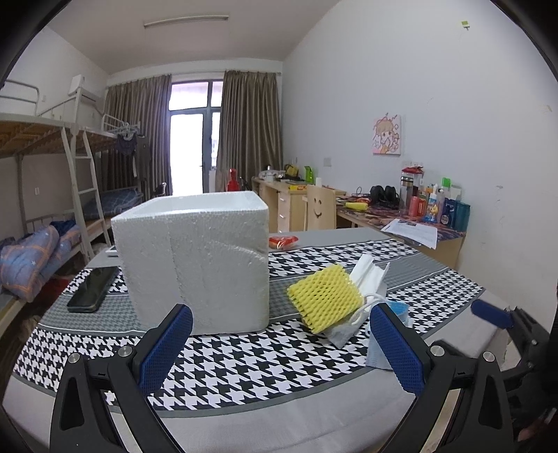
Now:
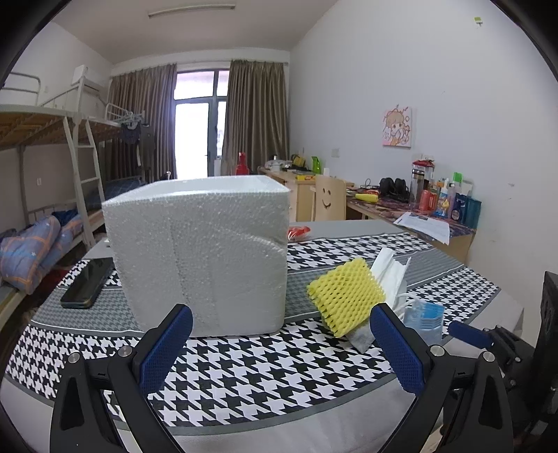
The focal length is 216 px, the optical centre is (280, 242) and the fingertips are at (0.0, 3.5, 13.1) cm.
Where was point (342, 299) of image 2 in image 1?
[319, 301]
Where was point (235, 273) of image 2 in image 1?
[224, 278]
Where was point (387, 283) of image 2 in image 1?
[366, 287]
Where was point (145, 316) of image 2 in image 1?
[147, 317]
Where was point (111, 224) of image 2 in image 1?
[119, 237]
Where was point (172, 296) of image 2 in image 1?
[172, 298]
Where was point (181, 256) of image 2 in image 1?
[179, 264]
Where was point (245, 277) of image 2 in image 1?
[233, 281]
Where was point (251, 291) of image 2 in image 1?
[238, 294]
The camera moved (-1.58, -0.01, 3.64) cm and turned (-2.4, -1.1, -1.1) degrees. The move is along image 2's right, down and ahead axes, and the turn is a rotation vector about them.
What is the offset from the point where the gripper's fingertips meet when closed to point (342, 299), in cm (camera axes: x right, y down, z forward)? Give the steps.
Match in image 1: (319, 301)
Lens distortion: too large to triangulate
Depth ≈ 21.7 cm
Right of the camera ≈ 6.6 cm
Down from the camera ≈ 6.1 cm
From the fingertips = (right, down, depth) − fingertips = (6.6, 6.1, 21.7) − (0.0, 3.5, 13.1) = (6.6, 2.6, 8.6) cm
Would closing now pinch that exact spot? no
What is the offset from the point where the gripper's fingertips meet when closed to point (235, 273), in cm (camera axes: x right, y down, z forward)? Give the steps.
Match in image 1: (224, 278)
Lens distortion: small
With the camera's turn undone = (224, 278) rotated by (2.4, 1.1, 1.1) degrees = (228, 268)
Shift in x = 228 − 235 = -7 px, too small to triangulate
Depth ≈ 19.3 cm
Right of the camera ≈ -4.2 cm
Down from the camera ≈ 2.8 cm
From the fingertips = (right, down, depth) − fingertips = (-4.2, 2.8, 19.3) − (0.0, 3.5, 13.1) = (-4.2, -0.7, 6.2) cm
Would closing now pinch that exact spot? no
